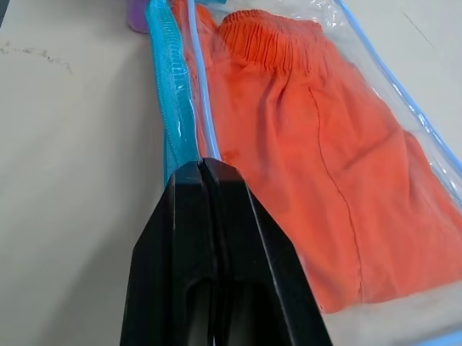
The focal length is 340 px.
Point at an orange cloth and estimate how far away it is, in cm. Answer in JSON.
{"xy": [346, 182], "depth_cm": 16.0}
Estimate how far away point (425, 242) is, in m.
0.15
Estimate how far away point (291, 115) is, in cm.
17.3
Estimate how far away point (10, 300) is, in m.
0.14
